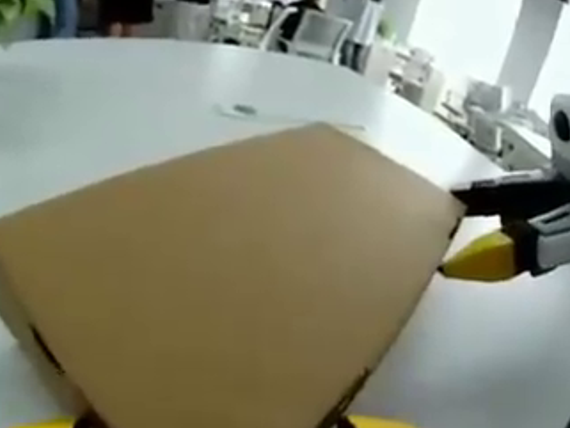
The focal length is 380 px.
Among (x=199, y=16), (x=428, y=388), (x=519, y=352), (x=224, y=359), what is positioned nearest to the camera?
(x=224, y=359)

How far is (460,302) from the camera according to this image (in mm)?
342

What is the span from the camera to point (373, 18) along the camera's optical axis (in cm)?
335.5

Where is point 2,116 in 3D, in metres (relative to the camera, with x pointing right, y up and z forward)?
(-0.371, 0.147, 0.393)

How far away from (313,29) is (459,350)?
3.16 metres

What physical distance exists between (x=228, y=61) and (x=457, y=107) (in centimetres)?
420.8

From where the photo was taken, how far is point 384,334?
146 mm

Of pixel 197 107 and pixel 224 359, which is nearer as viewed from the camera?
pixel 224 359

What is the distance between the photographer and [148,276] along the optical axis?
0.424 ft

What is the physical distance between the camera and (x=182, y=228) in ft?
0.51

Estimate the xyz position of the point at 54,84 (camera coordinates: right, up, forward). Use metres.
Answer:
(-0.372, 0.232, 0.519)

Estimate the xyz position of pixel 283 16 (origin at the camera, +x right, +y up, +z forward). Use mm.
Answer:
(47, 1590, 2749)

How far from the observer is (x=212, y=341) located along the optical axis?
117 mm

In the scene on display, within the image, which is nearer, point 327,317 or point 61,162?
point 327,317

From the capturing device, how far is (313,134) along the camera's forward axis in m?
0.29

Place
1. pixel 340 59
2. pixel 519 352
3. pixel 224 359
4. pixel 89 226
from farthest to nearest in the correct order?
1. pixel 340 59
2. pixel 519 352
3. pixel 89 226
4. pixel 224 359

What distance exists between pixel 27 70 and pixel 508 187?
2.544 feet

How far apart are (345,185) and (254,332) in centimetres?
13.5

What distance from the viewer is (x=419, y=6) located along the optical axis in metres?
5.01

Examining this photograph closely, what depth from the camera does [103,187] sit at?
0.16 meters

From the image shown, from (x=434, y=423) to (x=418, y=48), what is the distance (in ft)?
17.52

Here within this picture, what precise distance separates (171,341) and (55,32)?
9.270 ft

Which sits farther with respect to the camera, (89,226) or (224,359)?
(89,226)
